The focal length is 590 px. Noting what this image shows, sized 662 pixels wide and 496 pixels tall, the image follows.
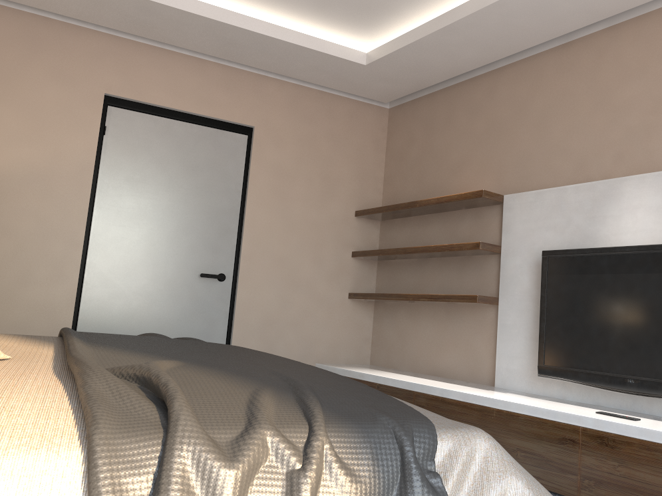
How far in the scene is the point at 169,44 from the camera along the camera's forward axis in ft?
13.5

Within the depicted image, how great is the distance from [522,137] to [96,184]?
278cm

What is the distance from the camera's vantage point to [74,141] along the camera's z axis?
12.9ft

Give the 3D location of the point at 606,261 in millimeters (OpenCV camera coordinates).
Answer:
(1385, 69, 2819)

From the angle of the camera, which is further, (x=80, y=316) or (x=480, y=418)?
(x=80, y=316)

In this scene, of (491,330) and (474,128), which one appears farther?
(474,128)

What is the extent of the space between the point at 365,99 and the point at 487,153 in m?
1.34

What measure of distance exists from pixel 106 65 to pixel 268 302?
1927 millimetres

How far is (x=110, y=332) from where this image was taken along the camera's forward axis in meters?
3.99

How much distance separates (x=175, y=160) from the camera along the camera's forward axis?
4.23 metres

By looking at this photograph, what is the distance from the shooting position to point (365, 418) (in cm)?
100

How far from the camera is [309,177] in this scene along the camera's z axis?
4.55m

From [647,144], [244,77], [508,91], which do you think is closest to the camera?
[647,144]

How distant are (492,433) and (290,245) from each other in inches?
82.9

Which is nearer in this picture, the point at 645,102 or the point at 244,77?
the point at 645,102

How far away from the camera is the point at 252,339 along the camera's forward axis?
14.1ft

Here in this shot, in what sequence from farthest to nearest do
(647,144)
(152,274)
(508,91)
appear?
(152,274) → (508,91) → (647,144)

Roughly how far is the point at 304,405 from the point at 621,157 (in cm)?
268

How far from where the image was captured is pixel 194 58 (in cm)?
427

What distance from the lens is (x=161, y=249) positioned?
4.15 m

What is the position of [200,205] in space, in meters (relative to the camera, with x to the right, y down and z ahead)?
(-0.91, -0.30, 4.27)

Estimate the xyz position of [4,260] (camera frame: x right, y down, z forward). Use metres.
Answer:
(-1.94, 0.07, 3.75)

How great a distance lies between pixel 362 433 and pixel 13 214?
3.48 meters
